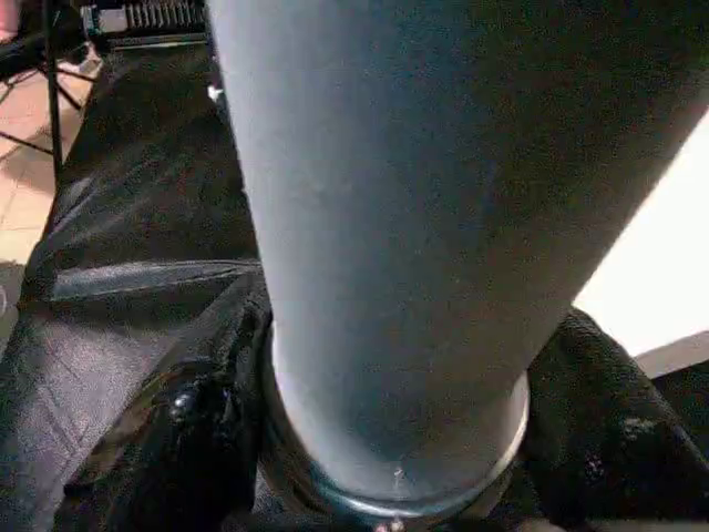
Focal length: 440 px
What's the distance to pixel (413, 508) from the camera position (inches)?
3.3 in
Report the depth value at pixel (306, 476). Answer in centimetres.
8.5 cm
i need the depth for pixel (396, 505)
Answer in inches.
3.3 in
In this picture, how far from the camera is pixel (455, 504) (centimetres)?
8.3 cm
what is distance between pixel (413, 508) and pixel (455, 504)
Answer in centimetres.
0.8 cm
